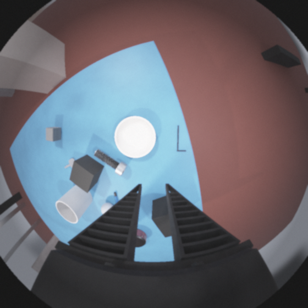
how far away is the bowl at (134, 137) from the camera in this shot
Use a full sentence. The estimated depth of the bowl at (134, 137) from the camera is 23.8 centimeters.
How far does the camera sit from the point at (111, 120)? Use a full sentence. Seen from the camera, the point at (111, 120) lies at a depth of 23.4 centimeters.
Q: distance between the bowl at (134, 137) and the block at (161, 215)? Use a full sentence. From the bowl at (134, 137) to the block at (161, 215) it is 17.4 centimeters.
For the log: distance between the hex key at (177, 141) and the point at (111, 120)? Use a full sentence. The direct distance between the hex key at (177, 141) and the point at (111, 120) works out to 15.3 centimeters.
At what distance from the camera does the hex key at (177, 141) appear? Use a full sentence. From where the picture was taken, the hex key at (177, 141) is about 24.0 centimeters away.
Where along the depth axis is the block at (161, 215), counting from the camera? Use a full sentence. The block at (161, 215) lies at roughly 21.3 centimeters from the camera.
